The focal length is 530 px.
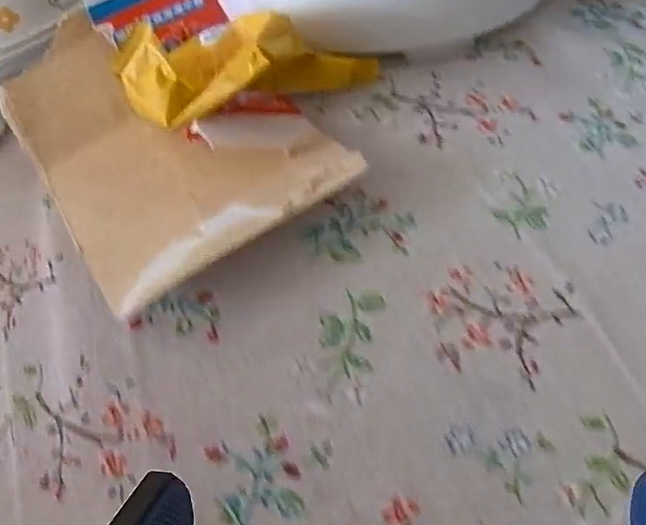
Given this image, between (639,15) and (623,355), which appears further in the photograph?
(639,15)

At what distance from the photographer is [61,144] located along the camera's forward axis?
12.07 inches

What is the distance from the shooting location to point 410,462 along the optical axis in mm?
193

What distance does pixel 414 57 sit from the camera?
12.55 inches

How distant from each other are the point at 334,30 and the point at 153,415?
0.637 ft

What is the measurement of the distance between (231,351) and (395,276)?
2.68 inches

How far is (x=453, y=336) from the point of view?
0.716 feet

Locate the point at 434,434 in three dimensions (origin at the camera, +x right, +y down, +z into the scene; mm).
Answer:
(36, 56, 197)

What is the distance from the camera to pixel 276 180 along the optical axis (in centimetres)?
25.4

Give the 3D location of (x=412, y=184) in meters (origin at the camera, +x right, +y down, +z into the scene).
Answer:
(0.038, -0.034, 0.264)

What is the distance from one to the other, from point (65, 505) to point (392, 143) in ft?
0.672

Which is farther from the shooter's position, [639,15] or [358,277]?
[639,15]

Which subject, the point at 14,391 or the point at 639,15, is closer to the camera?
the point at 14,391

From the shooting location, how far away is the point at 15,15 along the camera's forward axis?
0.307 meters

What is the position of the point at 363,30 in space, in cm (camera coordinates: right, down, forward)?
(1.7, -11.3, 29.0)

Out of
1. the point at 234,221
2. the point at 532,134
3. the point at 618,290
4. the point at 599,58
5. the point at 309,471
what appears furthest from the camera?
the point at 599,58

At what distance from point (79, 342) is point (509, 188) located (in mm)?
190

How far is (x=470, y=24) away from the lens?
0.974 ft

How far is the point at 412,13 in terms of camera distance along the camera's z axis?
0.285 m

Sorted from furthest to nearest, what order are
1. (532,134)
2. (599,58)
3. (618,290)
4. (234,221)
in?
(599,58), (532,134), (234,221), (618,290)

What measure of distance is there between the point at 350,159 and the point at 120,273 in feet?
0.349

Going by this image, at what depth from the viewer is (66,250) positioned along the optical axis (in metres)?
0.273

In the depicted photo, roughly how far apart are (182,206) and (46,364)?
91mm
